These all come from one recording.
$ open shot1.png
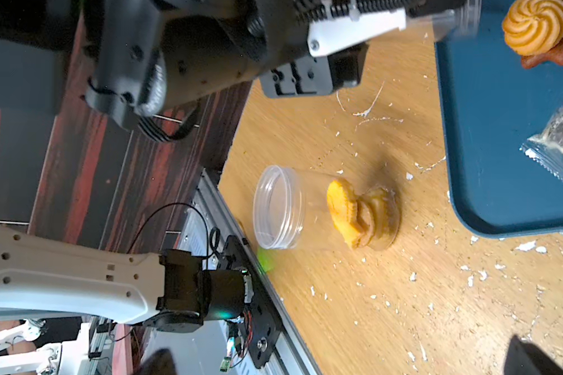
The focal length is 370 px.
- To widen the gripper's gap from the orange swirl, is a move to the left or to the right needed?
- Left.
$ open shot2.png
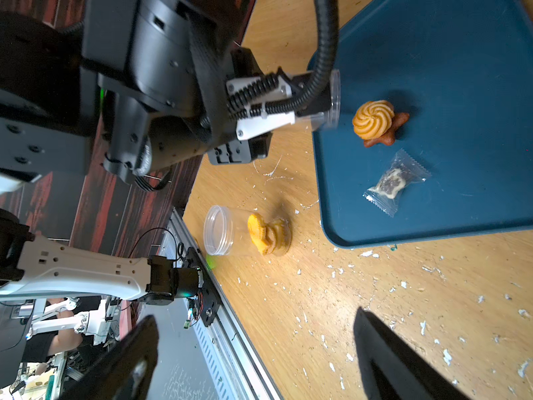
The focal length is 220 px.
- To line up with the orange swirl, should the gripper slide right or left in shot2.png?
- Right.
